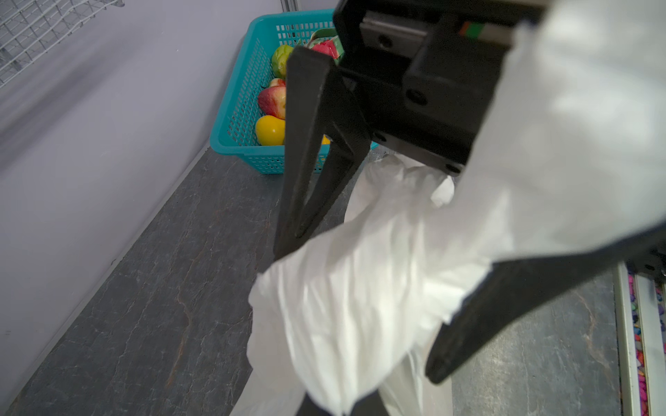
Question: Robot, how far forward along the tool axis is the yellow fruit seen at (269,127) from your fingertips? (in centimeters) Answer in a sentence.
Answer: The along-axis distance from the fingertips to the yellow fruit seen at (269,127) works out to 37.9 centimeters.

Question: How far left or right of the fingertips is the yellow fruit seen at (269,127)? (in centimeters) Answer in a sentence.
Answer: Relative to the jaws, the side-to-side position of the yellow fruit seen at (269,127) is 11.7 centimeters left.

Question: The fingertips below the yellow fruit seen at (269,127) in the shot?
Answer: Yes.

